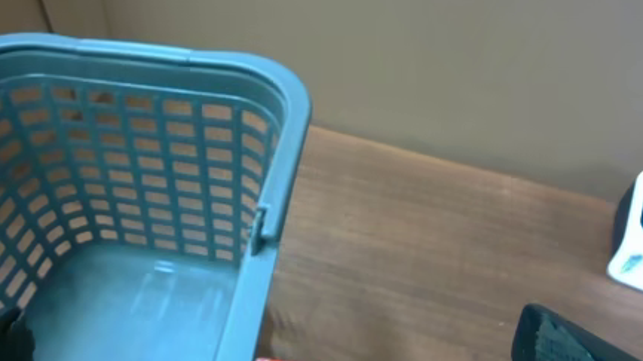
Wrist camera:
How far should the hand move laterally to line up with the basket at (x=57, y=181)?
That's 0.219 meters left.

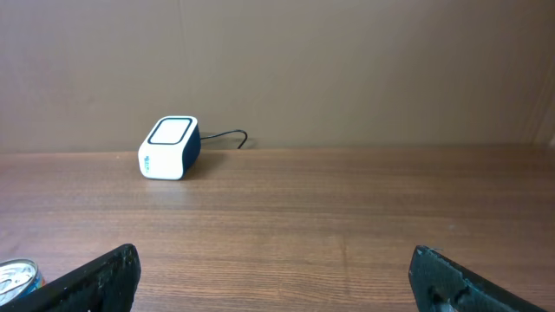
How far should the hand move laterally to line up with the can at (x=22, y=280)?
That's 0.263 meters left.

